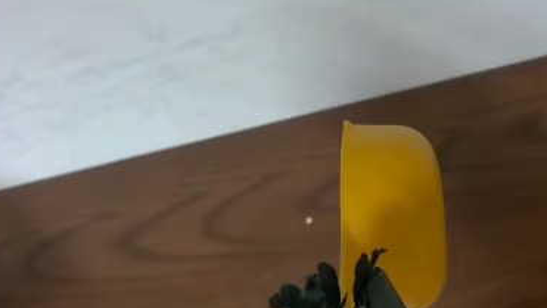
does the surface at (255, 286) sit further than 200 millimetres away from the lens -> yep
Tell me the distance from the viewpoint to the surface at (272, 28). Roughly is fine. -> 42 centimetres
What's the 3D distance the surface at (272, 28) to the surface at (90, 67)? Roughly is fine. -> 16 centimetres
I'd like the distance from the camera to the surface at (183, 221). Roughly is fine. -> 51 centimetres
